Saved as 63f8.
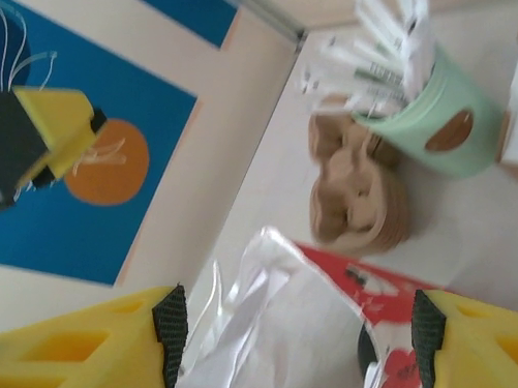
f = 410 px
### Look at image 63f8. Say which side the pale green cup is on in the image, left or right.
right

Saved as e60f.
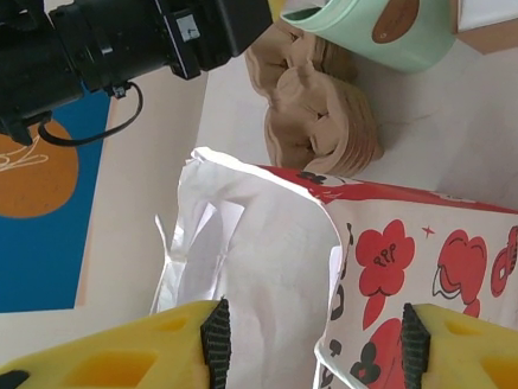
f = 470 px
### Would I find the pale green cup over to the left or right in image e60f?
right

